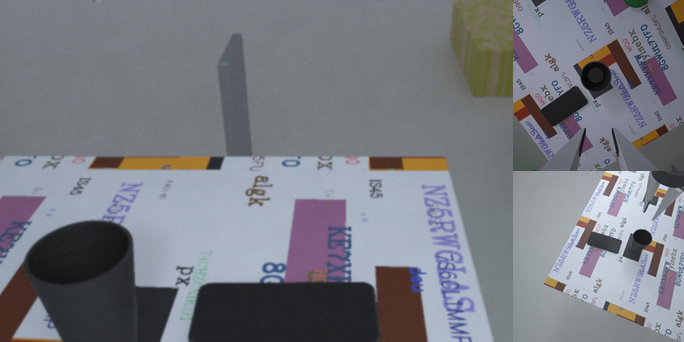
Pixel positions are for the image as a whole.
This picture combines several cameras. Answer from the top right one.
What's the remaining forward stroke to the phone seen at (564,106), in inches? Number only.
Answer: 10.0
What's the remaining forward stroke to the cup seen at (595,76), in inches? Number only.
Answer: 10.0
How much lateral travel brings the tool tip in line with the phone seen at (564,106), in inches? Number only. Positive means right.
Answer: -4.4
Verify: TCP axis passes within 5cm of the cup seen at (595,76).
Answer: No
